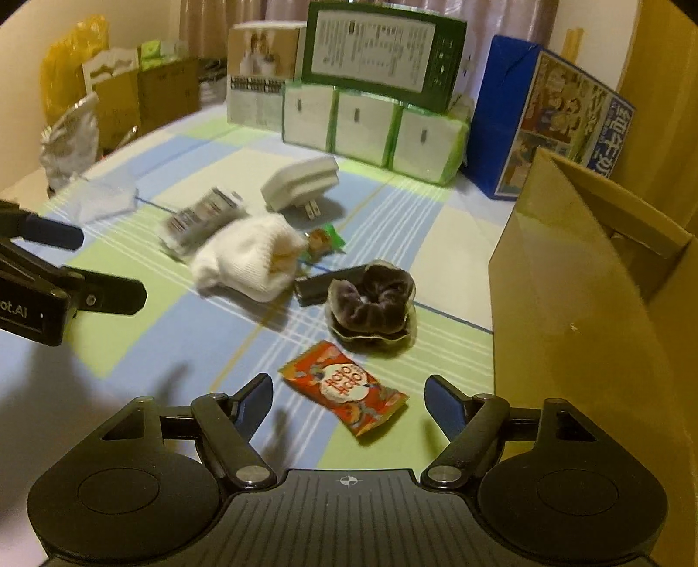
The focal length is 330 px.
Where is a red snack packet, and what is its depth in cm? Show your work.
Position in the image: (345, 399)
Edge pixels: (326, 408), (358, 365)
Size in pixels = sqrt((358 - 326)^2 + (408 - 365)^2) = 54 px
Physical size: about 3.1 cm
Distance from the camera = focal length * physical size / size in pixels = 330 * 3.1 / 54 = 18.9 cm
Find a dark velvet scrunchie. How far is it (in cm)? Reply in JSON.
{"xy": [371, 301], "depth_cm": 21.3}
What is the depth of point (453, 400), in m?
0.106
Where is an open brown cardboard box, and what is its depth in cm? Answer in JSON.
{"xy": [585, 305], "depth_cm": 11.6}
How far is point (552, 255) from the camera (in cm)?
15.9
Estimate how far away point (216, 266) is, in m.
0.217
